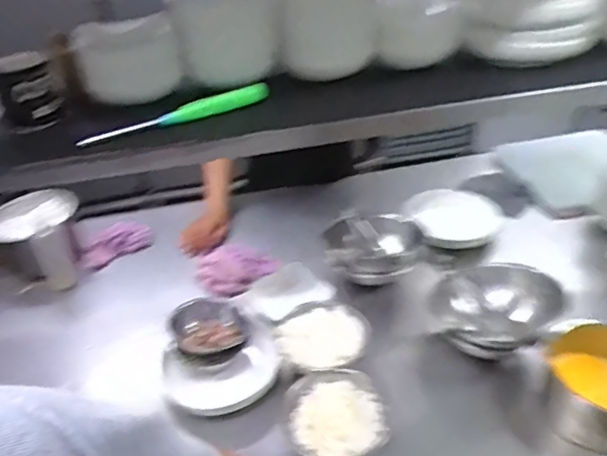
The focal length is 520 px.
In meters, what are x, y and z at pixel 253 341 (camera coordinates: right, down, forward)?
(-0.095, 0.215, 0.994)

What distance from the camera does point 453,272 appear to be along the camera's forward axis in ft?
3.63

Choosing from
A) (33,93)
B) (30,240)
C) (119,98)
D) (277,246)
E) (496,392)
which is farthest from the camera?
(277,246)

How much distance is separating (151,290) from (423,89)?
0.86m

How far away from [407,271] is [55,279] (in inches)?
33.90

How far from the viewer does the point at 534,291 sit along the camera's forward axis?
1.03 meters

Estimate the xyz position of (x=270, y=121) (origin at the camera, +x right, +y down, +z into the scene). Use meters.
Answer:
(-0.056, -0.182, 0.897)

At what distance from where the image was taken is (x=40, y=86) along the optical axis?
0.76 m

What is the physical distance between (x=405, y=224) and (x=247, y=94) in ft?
1.91

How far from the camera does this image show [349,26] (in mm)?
841

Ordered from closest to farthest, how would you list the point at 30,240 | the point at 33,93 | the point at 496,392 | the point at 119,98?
the point at 33,93
the point at 119,98
the point at 496,392
the point at 30,240

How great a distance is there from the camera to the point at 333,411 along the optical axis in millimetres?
878

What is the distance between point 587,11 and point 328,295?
2.361 feet

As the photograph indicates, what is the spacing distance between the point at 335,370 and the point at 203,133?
1.521 feet

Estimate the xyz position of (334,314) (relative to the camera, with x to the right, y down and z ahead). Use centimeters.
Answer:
(5.9, 16.6, 100.6)

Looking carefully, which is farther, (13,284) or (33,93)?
(13,284)

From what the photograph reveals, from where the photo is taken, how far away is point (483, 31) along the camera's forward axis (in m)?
0.90

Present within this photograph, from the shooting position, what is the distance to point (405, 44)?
87.6cm

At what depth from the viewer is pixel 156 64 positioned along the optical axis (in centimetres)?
81.7

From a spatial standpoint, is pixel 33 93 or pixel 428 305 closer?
pixel 33 93

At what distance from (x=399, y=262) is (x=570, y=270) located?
46.7 cm

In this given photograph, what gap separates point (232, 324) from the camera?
40.50 inches

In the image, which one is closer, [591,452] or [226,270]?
[591,452]
